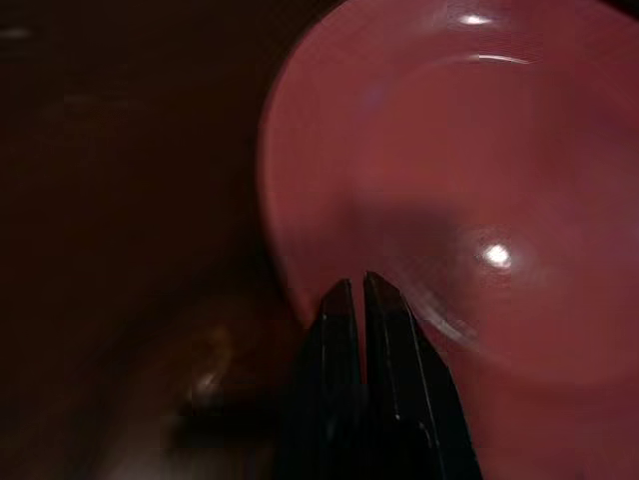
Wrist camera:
<question>The point at (404, 335) and the point at (285, 201): which of them is farther from the lens? Use a full sentence.</question>
<answer>Of the point at (404, 335) and the point at (285, 201), the one sitting further away is the point at (285, 201).</answer>
<question>The point at (321, 306) and the point at (400, 272): which of them is farther from the lens? Use a full sentence.</question>
<answer>Of the point at (321, 306) and the point at (400, 272), the one sitting further away is the point at (400, 272).</answer>
<question>Work out how far the point at (567, 263) is from the point at (355, 97). In cm, please. Use a full sentence.</question>
<answer>In the real scene, the point at (567, 263) and the point at (355, 97) are separated by 9.5cm, point to point.</answer>
<question>distance from camera to the point at (309, 67), in cm? Use a full sentence.</question>
<answer>From the viewpoint of this photo, the point at (309, 67) is 13.3cm away.</answer>
<question>Depth of the point at (567, 263) from the viewer, in cm? Use a full sentence.</question>
<answer>The depth of the point at (567, 263) is 14.1cm.</answer>
<question>Guess how far the point at (355, 97) is from the lens. In cm, please. Use a full sentence.</question>
<answer>Relative to the camera, the point at (355, 97) sits at a depth of 14.8cm.</answer>
<question>If I drew a straight line from the point at (321, 306) to the point at (309, 67), how long would it be, in cm? Use a full sentence.</question>
<answer>From the point at (321, 306) to the point at (309, 67) it is 8.4cm.</answer>
